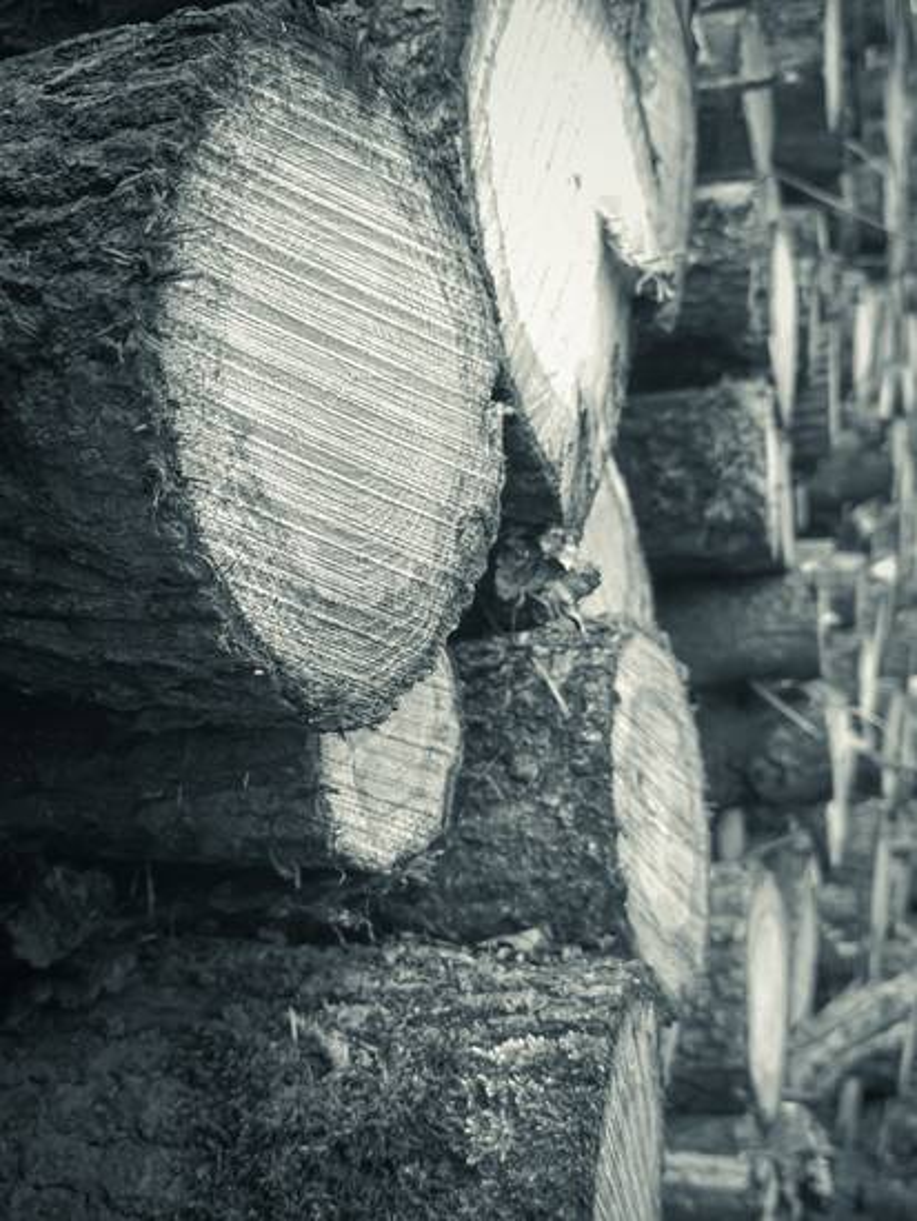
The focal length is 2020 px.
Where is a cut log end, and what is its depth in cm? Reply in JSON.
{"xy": [329, 380], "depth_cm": 119.3}
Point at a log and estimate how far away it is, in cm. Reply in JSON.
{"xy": [569, 804], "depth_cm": 144.1}
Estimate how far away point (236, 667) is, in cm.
117.4
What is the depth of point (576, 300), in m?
1.50
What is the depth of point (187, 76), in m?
1.14
